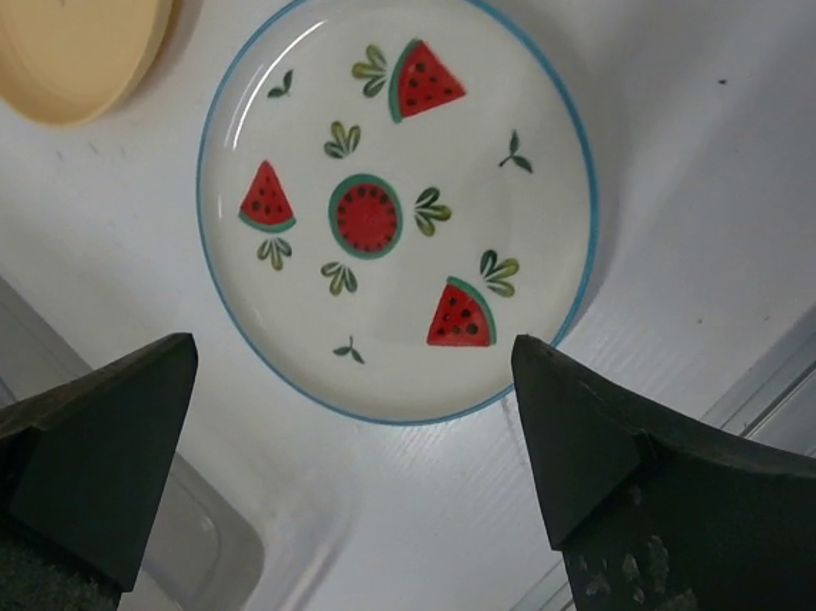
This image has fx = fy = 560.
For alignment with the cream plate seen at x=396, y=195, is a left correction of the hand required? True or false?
False.
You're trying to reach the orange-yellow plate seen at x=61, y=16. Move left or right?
left
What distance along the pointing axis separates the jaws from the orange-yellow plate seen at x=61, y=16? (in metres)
0.271
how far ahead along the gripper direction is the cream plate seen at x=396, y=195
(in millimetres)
119
